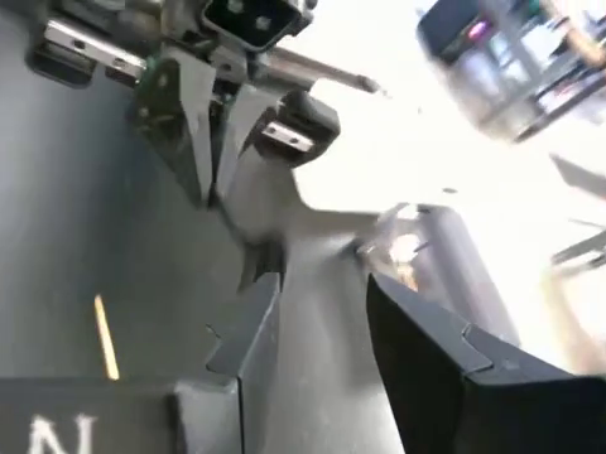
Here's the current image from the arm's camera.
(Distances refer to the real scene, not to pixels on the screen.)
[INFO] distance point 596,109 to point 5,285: 5620 mm.
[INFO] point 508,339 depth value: 489 mm.
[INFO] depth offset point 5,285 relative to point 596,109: -4230 mm.
